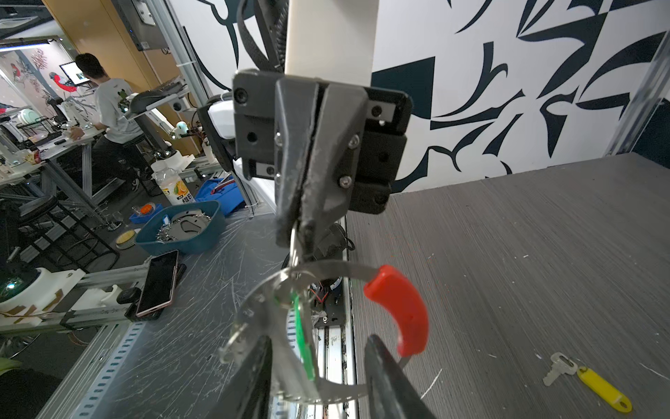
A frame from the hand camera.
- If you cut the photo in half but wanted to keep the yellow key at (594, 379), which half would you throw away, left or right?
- left
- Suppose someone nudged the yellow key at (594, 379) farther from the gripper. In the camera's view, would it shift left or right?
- right
